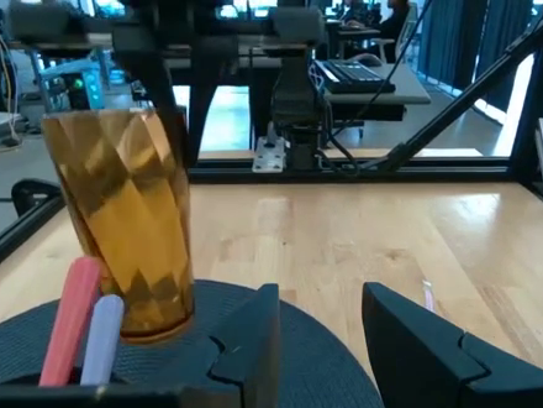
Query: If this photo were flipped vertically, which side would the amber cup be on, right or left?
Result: left
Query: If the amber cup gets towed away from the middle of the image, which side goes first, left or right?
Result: left
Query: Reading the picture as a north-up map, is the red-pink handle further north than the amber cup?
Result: no
